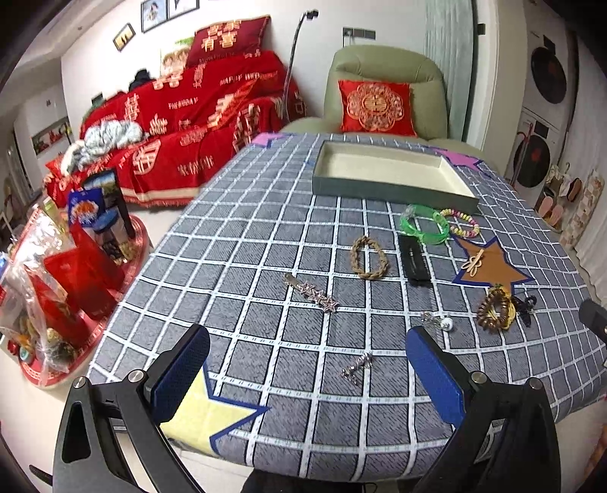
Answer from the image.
- How much is the distance from the spot at (271, 142) to the spot at (317, 413)?
[1] 35.3 centimetres [2] 206.5 centimetres [3] 114.6 centimetres [4] 63.6 centimetres
- [4] 63.6 centimetres
- Looking at this photo, is the spot at (307, 319) or the spot at (153, 159) farther from where the picture was taken?
[1] the spot at (307, 319) [2] the spot at (153, 159)
- [2] the spot at (153, 159)
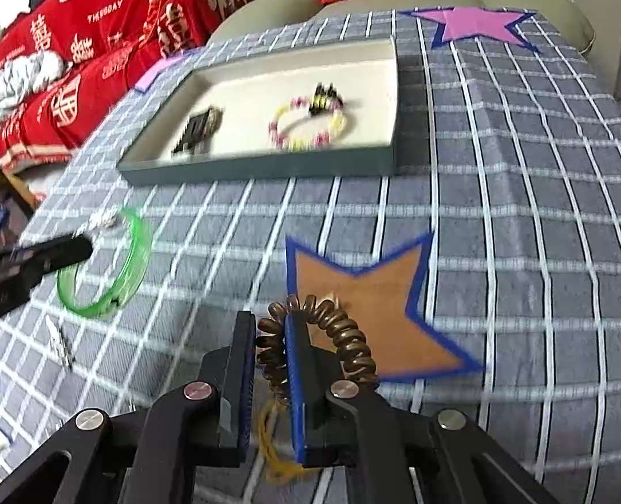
- How much is the distance from the spot at (6, 465) to the spot at (5, 286)?
[1] 38.1 centimetres [2] 23.2 centimetres
- [2] 23.2 centimetres
- Looking at this photo, is the spot at (350, 423) or the spot at (376, 166) farther from where the picture was taken?
[1] the spot at (350, 423) [2] the spot at (376, 166)
- [2] the spot at (376, 166)
